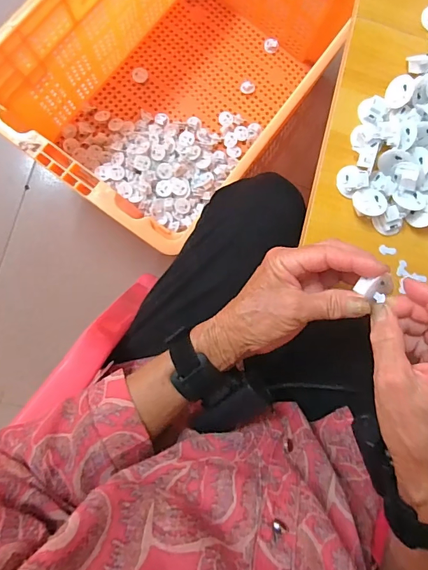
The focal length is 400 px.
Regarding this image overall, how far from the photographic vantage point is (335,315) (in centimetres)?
31.4

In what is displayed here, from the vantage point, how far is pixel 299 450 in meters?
0.386

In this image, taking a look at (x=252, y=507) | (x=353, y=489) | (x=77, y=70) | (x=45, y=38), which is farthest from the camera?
(x=77, y=70)

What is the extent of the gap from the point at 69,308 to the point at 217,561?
725mm

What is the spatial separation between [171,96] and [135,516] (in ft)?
2.640

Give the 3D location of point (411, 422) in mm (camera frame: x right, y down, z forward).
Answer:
(132, 89, 269)

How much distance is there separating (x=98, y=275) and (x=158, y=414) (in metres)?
0.646

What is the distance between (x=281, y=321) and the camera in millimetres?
315

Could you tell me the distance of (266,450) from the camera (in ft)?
1.229

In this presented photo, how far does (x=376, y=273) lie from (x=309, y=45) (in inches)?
29.16

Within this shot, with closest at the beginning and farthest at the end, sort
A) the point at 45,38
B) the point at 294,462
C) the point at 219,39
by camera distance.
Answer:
1. the point at 294,462
2. the point at 45,38
3. the point at 219,39

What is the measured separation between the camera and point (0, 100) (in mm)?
614

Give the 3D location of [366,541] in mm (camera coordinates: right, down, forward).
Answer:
(151, 246, 415)

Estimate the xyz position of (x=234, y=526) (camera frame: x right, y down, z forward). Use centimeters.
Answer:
(1.6, 16.6, 30.4)

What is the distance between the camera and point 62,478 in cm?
32.9

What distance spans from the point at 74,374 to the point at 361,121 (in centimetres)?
37.1

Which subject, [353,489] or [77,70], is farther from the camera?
[77,70]

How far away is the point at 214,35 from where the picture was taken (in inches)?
33.37

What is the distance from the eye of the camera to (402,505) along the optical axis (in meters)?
0.303

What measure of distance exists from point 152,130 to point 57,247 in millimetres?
317

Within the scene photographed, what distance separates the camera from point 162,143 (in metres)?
0.805

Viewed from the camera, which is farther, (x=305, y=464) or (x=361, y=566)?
(x=305, y=464)

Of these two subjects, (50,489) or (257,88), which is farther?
(257,88)
